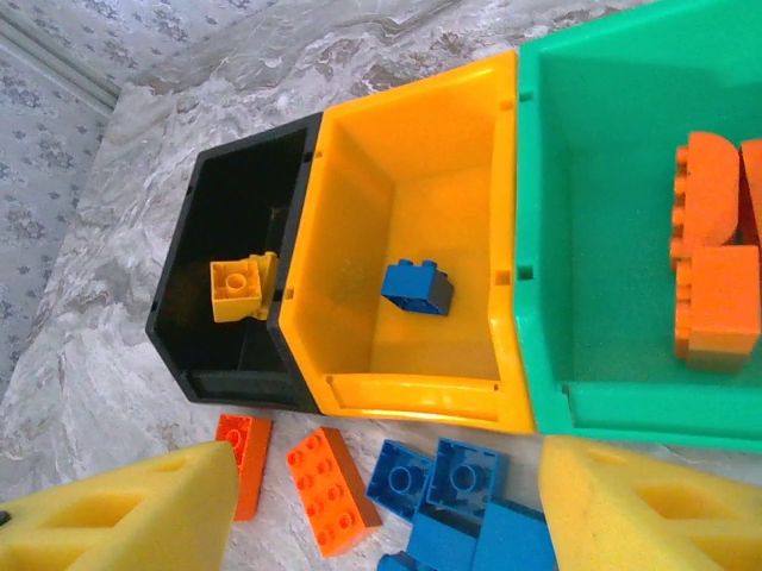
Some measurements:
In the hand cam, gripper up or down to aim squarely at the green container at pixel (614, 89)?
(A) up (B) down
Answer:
A
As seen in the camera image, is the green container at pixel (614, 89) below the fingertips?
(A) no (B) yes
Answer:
A
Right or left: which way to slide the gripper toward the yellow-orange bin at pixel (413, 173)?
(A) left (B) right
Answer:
B
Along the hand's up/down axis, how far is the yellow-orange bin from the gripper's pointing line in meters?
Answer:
0.005 metres up
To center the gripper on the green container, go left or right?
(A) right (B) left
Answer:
A
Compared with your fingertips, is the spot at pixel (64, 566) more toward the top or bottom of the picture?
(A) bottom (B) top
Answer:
A
